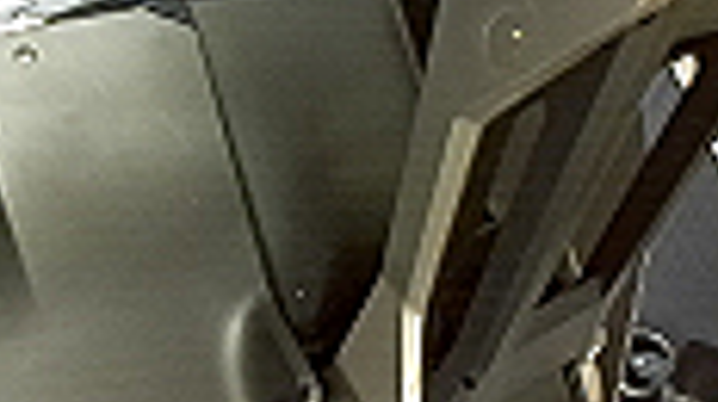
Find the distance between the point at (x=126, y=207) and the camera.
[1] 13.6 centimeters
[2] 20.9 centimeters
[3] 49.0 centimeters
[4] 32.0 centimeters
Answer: 4
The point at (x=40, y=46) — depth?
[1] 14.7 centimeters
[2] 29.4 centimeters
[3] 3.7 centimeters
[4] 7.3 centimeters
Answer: 2
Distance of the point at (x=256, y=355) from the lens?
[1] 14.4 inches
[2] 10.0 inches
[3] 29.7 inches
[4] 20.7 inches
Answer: 1
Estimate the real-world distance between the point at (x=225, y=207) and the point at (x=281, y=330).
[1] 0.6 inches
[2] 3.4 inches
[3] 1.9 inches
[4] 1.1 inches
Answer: 2
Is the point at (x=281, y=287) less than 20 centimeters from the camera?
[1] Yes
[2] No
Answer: 2
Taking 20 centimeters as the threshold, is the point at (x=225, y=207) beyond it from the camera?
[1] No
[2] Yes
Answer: 2
